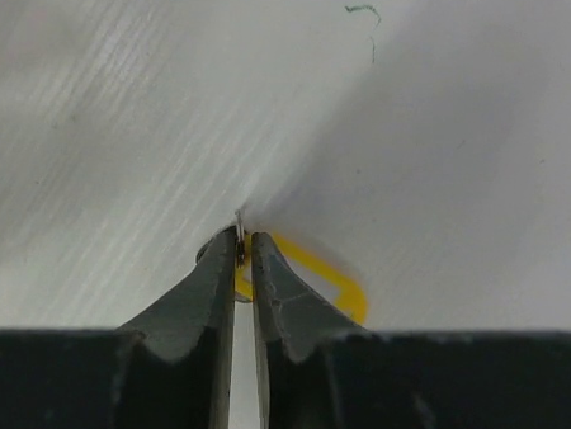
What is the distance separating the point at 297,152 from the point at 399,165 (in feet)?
0.104

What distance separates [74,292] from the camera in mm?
153

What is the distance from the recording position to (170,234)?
0.498 ft

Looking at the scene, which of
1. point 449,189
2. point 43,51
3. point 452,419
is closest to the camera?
point 452,419

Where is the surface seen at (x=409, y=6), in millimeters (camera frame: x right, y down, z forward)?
(36, -61, 144)

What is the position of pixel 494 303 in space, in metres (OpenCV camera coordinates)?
(0.068, 0.029, 0.168)

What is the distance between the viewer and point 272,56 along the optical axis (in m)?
0.143

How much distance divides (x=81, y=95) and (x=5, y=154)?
2.9 cm

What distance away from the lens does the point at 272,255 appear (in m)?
0.122

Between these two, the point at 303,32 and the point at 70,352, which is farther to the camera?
the point at 303,32

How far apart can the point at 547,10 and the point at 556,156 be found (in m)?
0.044

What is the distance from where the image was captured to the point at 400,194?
156mm

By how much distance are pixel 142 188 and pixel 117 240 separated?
0.060 ft

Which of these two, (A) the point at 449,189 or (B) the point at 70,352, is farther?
(A) the point at 449,189

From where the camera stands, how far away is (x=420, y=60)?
14.8 centimetres

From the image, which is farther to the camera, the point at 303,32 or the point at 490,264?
the point at 490,264

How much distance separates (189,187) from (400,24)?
0.079m

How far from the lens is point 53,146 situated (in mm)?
142

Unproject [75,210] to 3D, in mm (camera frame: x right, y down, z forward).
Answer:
(-64, -1, 147)

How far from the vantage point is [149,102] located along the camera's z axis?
0.142 m

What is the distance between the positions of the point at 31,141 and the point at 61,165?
11mm

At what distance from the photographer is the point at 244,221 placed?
0.153 metres

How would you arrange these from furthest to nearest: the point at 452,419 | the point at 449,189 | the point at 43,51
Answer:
the point at 449,189 > the point at 43,51 > the point at 452,419
